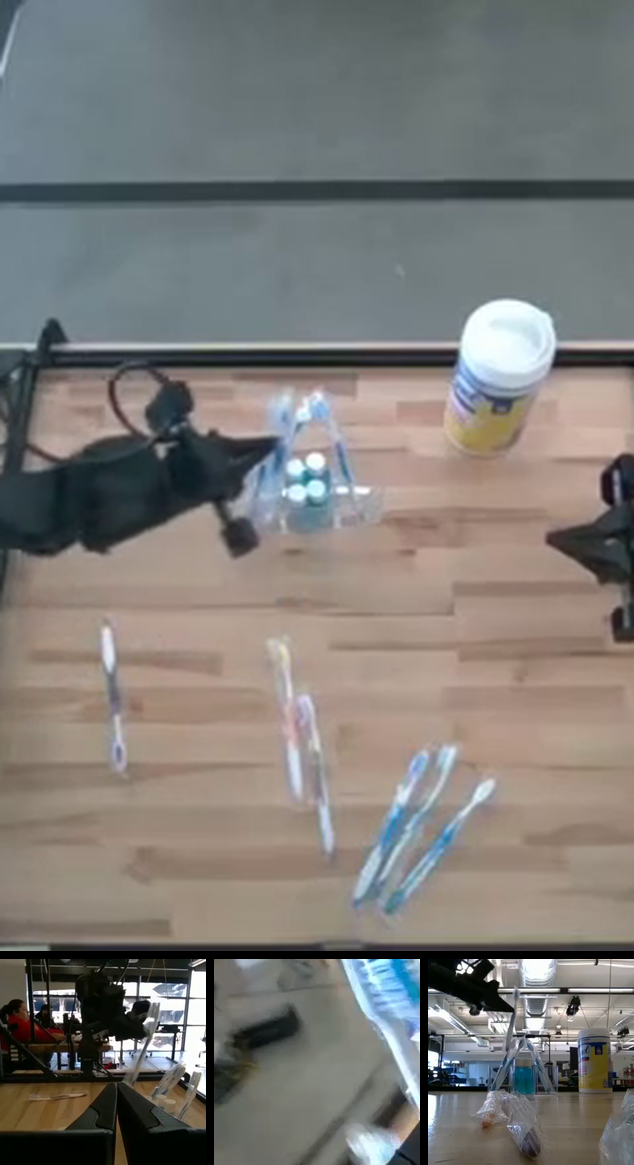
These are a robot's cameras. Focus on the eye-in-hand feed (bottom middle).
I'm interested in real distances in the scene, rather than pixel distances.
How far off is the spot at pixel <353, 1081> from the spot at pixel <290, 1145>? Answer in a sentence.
Taking depth into account, the spot at pixel <290, 1145> and the spot at pixel <353, 1081> are 55.3 centimeters apart.
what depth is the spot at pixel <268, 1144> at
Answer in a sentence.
From where the picture was taken, the spot at pixel <268, 1144> is about 226.5 centimeters away.
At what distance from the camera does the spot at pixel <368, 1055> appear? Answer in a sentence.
In this image, the depth of the spot at pixel <368, 1055> is roughly 261.2 centimeters.
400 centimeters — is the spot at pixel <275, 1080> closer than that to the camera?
yes
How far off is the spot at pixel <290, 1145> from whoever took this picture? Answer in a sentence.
The camera sees the spot at pixel <290, 1145> at a depth of 216.2 centimeters.
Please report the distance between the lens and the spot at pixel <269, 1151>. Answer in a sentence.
The distance from the camera to the spot at pixel <269, 1151> is 220.3 centimeters.
